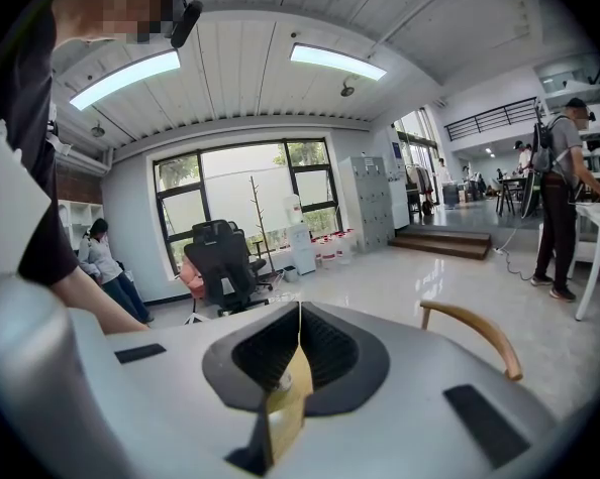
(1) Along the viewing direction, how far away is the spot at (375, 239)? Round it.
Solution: It's 2.9 meters away.
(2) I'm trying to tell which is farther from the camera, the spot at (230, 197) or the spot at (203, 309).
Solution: The spot at (230, 197) lies farther out.
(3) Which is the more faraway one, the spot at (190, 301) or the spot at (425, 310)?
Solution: My answer is the spot at (190, 301).
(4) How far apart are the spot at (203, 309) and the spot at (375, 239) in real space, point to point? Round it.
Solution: Around 3.2 meters.
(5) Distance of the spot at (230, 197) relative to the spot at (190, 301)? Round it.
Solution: Around 2.0 meters, point to point.
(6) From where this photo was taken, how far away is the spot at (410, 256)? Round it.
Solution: About 2.2 meters from the camera.
